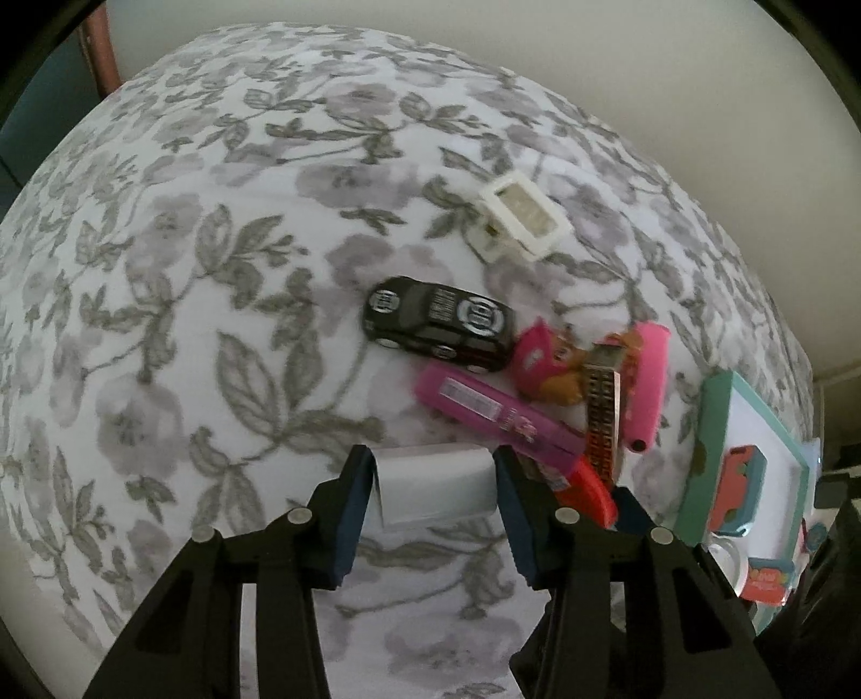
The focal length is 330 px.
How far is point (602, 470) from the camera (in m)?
0.140
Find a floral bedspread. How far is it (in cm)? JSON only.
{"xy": [192, 256], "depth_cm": 15.0}
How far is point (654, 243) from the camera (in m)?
0.208
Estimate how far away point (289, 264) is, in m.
0.159
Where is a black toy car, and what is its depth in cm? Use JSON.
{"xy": [458, 326], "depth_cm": 13.8}
